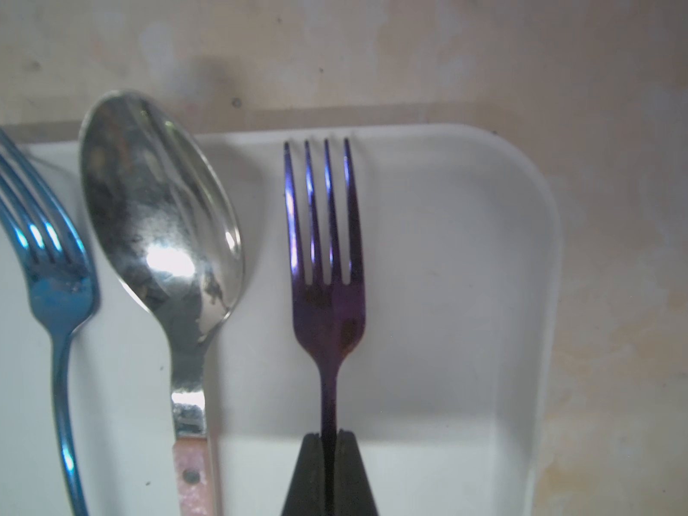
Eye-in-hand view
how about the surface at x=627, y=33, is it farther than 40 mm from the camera Yep.
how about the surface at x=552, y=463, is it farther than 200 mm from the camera Nope.
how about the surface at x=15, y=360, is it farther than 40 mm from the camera Yep.
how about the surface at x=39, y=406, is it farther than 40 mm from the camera Yep.
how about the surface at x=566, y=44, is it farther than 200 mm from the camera Nope.
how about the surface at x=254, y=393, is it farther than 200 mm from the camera Nope.
